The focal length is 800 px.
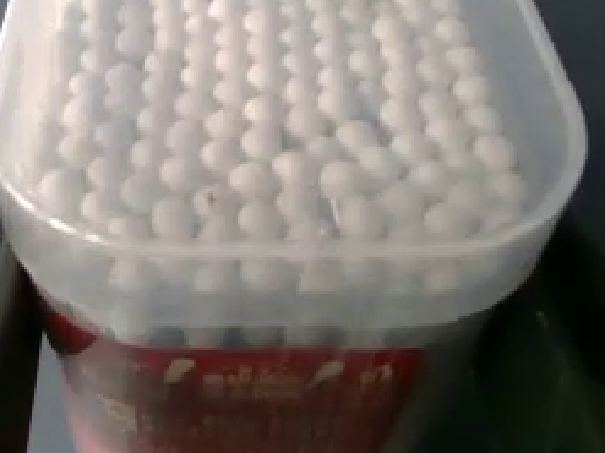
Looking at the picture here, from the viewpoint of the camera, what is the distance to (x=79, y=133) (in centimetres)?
8.6

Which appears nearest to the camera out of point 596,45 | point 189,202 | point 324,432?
point 189,202

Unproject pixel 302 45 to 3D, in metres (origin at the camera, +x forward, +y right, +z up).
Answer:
(0.096, 0.000, 0.022)

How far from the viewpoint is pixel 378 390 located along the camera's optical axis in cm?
10.2

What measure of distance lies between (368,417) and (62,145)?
5.2 cm

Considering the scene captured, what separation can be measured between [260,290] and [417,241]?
17 millimetres

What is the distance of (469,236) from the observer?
8.6 centimetres

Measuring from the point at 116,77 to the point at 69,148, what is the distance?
1.1 centimetres

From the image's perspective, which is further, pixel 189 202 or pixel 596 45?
pixel 596 45

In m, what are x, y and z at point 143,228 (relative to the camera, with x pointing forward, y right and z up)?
(0.081, -0.016, 0.000)

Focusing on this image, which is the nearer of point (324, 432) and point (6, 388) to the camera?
point (6, 388)

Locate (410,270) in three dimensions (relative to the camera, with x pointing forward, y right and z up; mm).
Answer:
(85, 10, -4)

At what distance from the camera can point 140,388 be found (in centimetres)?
9.8

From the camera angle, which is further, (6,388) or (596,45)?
(596,45)

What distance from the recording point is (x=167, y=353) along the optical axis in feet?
0.30

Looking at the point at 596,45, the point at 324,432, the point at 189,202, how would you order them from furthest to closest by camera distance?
the point at 596,45 > the point at 324,432 > the point at 189,202

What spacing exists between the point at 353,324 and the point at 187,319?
0.02 m

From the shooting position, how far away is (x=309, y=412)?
0.10 meters

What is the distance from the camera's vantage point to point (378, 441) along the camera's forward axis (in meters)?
0.11

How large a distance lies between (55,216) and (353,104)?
0.116ft

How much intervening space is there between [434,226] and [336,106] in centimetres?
1.7

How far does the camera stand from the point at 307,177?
86 millimetres

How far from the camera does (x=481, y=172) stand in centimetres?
8.9
